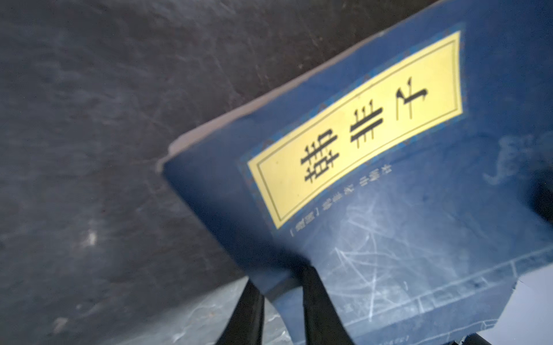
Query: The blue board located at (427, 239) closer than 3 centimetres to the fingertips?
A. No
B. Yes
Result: A
